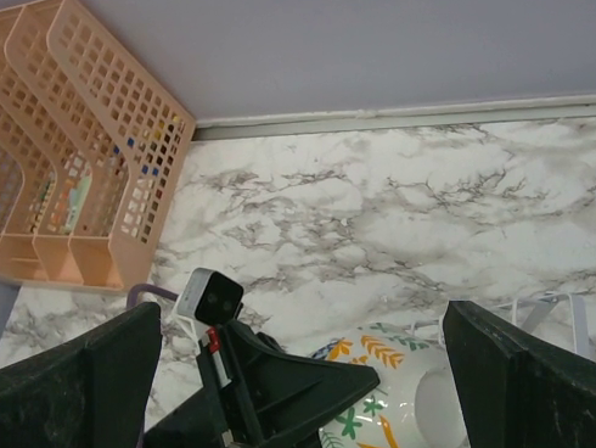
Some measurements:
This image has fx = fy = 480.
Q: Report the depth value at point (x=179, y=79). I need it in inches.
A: 29.9
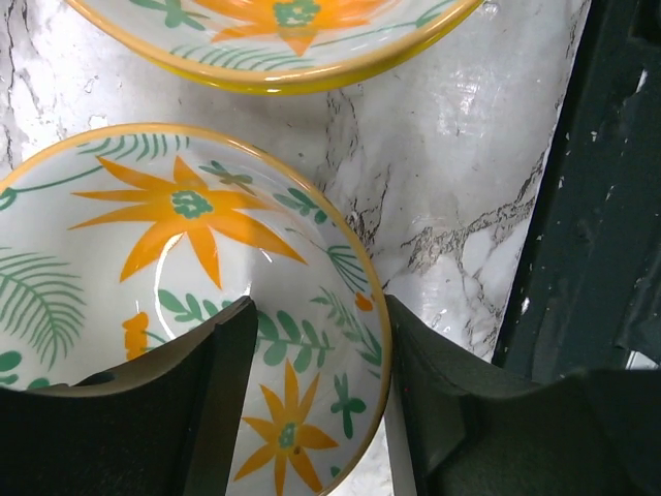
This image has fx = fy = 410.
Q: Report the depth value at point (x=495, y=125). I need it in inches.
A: 5.6
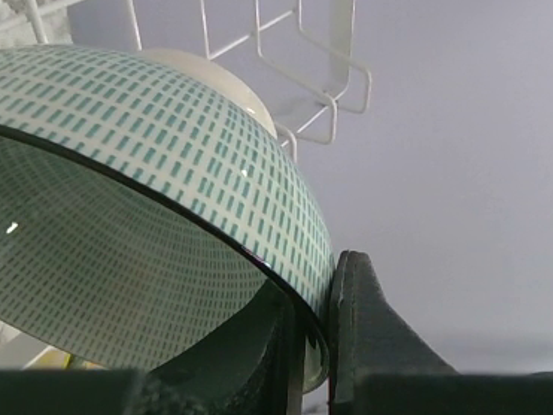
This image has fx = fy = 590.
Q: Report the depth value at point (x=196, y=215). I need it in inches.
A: 3.8
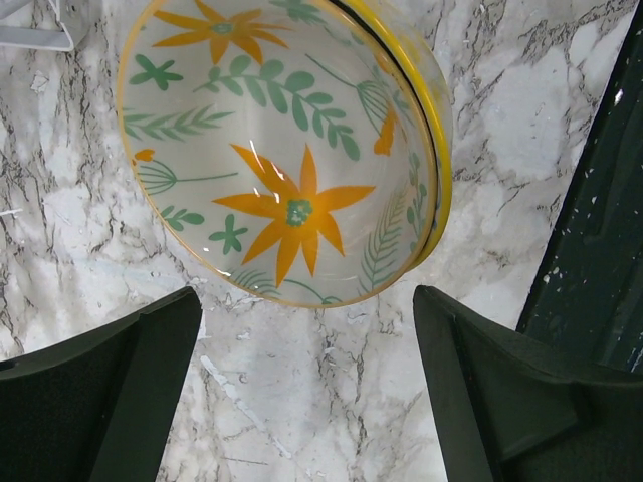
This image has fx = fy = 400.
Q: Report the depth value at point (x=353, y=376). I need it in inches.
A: 9.3
